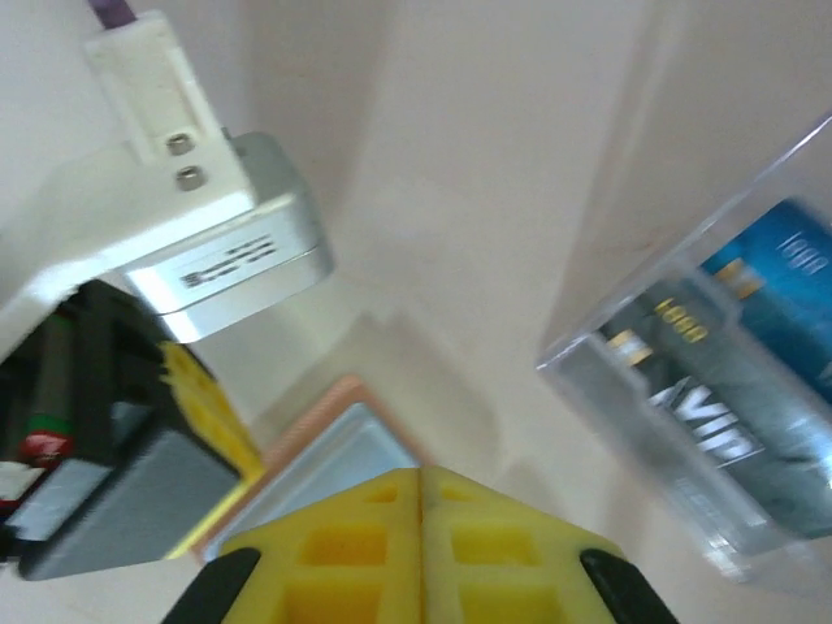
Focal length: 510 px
If we only count the gripper's forward direction, how far is the credit cards at (727, 404) from the fingertips, in centimeters? Answer in a sentence.
The remaining forward travel before the fingers are even with the credit cards at (727, 404) is 6 cm.
Where's the credit cards at (727, 404) relative to the claw, left or right? Answer in a sentence.
The credit cards at (727, 404) are positioned to the gripper's right.
